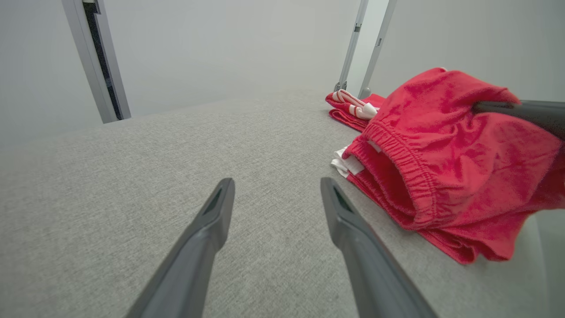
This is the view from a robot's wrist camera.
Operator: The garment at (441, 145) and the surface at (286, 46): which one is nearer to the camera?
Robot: The garment at (441, 145).
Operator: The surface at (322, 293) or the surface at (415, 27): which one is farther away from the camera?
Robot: The surface at (415, 27).
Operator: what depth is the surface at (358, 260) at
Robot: 6.7 centimeters.
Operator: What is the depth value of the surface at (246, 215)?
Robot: 16.0 centimeters.
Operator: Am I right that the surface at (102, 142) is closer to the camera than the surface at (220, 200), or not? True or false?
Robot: False.
